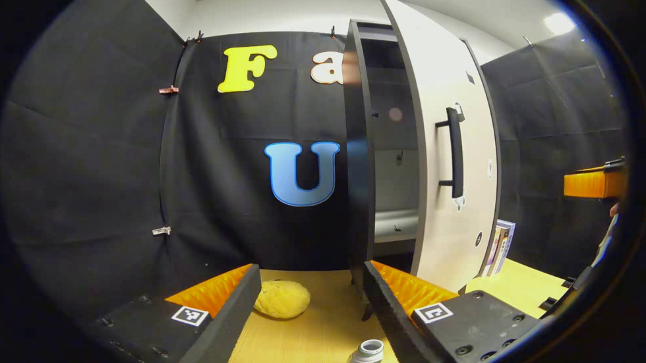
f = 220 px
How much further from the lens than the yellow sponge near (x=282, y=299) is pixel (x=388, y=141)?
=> ~20.2 cm
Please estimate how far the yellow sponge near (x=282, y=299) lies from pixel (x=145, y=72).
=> ~109.5 cm
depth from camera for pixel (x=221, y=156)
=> ~83.1 cm
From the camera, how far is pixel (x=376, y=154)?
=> ~71.7 cm
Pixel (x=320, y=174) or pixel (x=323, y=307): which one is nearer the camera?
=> pixel (x=323, y=307)
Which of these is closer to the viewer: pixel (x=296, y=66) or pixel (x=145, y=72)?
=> pixel (x=145, y=72)
